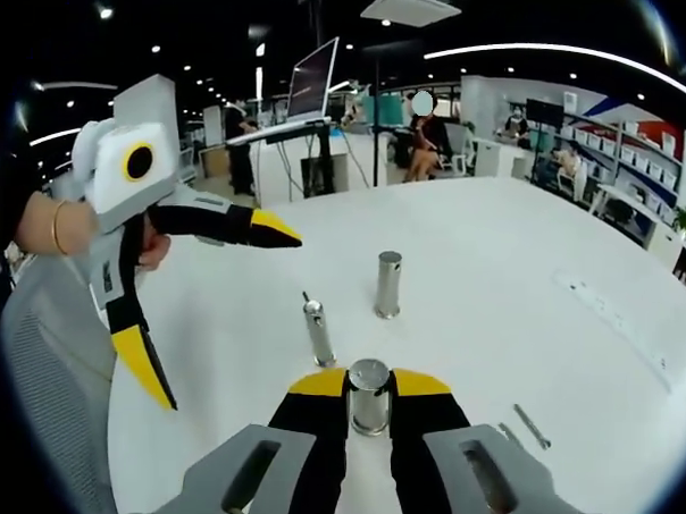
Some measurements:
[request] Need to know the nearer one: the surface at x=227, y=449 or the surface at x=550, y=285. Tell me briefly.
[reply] Looks like the surface at x=227, y=449.
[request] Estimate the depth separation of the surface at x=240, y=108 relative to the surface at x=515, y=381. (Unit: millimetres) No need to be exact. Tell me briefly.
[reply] 2661 mm, approximately.
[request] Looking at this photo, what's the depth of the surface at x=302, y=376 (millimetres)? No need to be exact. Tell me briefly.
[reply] Somewhere near 174 mm.
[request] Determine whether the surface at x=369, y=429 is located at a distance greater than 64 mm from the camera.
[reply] yes
